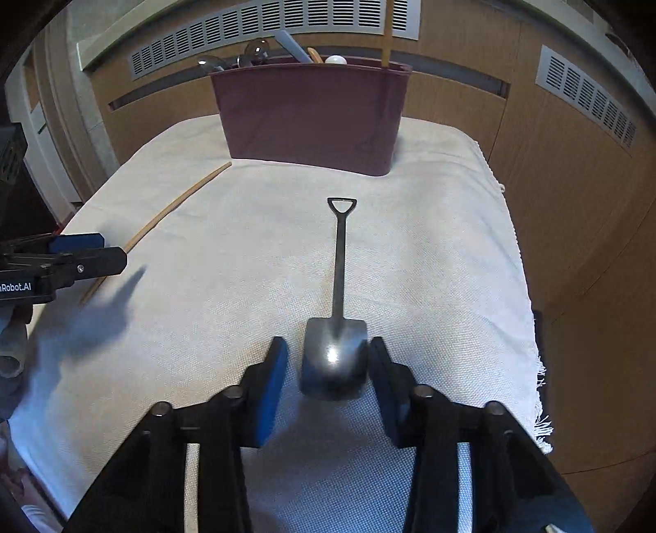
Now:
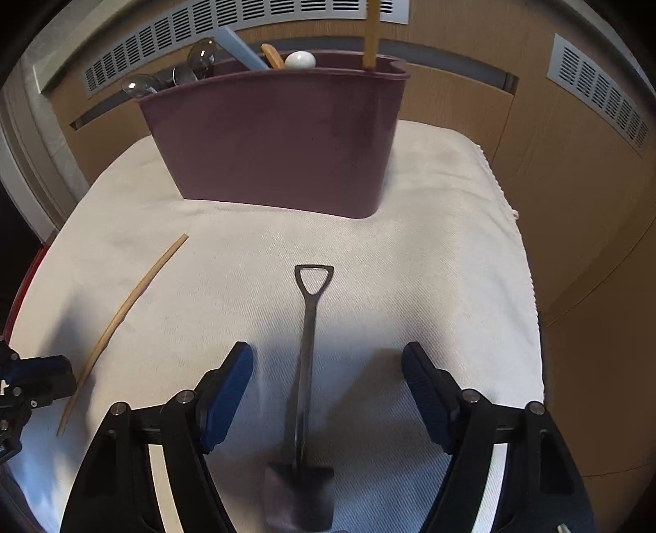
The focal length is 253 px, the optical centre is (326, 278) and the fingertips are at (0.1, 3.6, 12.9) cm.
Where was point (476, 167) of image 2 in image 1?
[469, 151]
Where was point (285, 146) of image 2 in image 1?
[323, 117]
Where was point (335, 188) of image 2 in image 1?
[358, 150]
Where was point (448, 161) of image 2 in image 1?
[448, 147]
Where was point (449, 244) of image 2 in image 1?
[446, 192]
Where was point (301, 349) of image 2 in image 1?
[334, 245]
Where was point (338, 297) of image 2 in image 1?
[359, 218]
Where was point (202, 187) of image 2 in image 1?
[252, 148]
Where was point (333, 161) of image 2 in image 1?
[358, 129]
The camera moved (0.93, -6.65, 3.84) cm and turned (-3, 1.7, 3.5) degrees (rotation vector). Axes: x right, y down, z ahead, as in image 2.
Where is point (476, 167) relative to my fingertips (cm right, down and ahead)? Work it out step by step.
Match in image 1: (469, 151)
Lens distortion: too large to triangulate
Estimated depth ≈ 20.3 cm
Right of the camera ≈ 15.1 cm
Down from the camera ≈ -11.2 cm
From the fingertips = (right, down, depth) − fingertips = (15.1, -11.2, 20.3) − (0.1, 3.6, 12.9) = (15.0, -14.8, 7.4) cm
Between the fingers? no
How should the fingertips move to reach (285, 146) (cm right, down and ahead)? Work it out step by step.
Match in image 1: (323, 117)
Lens distortion: too large to triangulate
Estimated depth ≈ 13.5 cm
Right of the camera ≈ -2.4 cm
Down from the camera ≈ -7.9 cm
From the fingertips = (right, down, depth) − fingertips = (-2.4, -7.9, 13.5) − (0.1, 3.6, 12.9) = (-2.5, -11.5, 0.6) cm
Between the fingers? no
